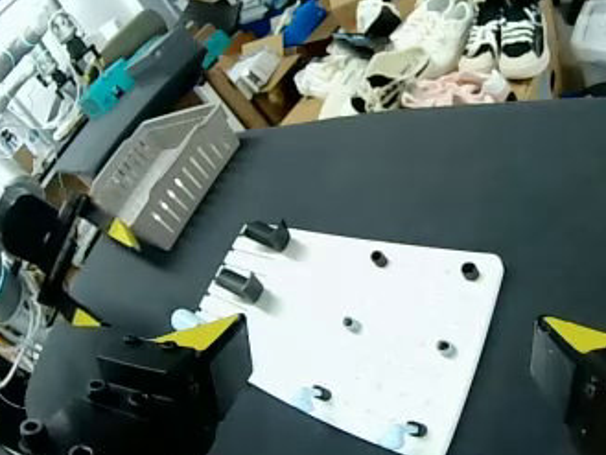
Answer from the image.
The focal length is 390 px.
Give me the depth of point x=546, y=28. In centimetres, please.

about 68.8 cm

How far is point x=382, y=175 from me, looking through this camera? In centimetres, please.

about 39.4 cm

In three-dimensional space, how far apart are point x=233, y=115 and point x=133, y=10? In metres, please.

about 3.830 m

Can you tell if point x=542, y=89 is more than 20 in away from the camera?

yes

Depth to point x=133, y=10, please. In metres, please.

about 4.131 m

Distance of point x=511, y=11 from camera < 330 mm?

no

